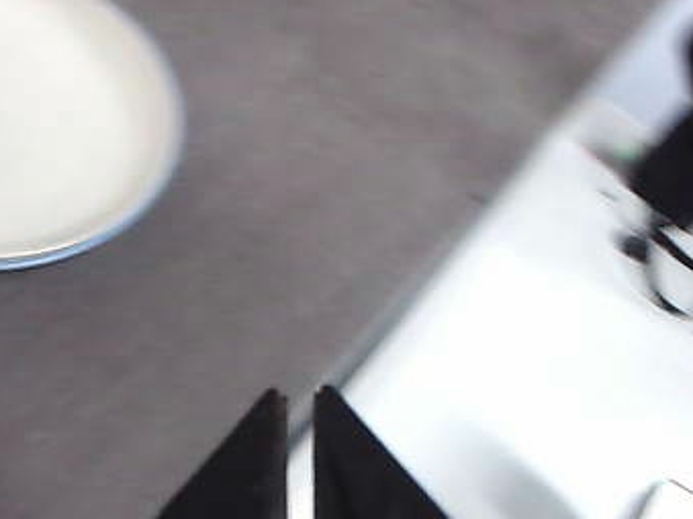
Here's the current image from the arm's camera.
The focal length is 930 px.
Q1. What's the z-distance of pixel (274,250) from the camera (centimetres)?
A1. 51.3 cm

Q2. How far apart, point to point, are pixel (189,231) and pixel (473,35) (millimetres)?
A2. 275 mm

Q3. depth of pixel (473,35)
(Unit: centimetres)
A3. 65.5 cm

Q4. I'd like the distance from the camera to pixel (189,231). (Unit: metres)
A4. 0.500 m

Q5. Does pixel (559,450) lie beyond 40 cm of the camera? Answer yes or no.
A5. yes

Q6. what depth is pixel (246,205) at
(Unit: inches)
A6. 20.5 in

